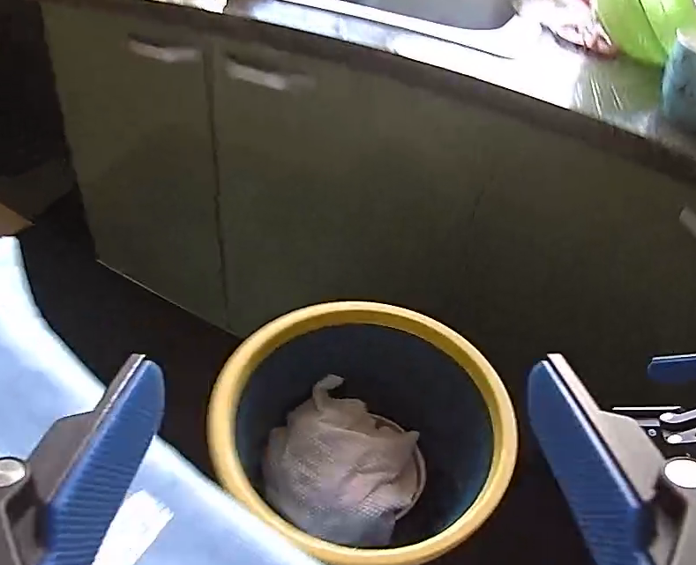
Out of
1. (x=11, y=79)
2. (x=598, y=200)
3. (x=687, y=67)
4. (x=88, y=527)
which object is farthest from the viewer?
(x=11, y=79)

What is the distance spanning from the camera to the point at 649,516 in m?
0.068

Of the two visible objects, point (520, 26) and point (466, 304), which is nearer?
point (520, 26)

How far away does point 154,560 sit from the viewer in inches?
10.62

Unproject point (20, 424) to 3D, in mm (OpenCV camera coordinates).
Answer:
(-218, 101, 310)

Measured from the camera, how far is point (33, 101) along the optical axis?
97.7cm

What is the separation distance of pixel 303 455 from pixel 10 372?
0.267m

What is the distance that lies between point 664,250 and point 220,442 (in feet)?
1.783

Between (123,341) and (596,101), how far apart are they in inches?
41.75

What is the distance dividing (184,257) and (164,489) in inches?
32.13

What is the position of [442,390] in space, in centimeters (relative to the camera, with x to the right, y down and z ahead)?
(8.7, 10.1, 49.6)

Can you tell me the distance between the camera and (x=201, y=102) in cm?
76.7

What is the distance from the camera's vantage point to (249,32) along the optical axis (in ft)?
2.090

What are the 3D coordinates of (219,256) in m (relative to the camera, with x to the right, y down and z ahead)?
(-0.244, -0.046, 1.010)

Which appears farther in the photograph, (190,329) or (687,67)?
(190,329)

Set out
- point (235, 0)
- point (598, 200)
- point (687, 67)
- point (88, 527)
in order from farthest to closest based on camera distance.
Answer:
point (235, 0), point (598, 200), point (687, 67), point (88, 527)

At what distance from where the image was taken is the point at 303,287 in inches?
37.29

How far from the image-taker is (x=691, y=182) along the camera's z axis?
19.78 inches

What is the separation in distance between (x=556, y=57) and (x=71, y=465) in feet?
2.264

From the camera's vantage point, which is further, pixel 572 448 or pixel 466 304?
pixel 466 304

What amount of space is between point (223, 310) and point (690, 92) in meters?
0.949

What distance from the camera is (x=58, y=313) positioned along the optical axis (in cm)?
118.8

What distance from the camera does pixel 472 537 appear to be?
948 mm
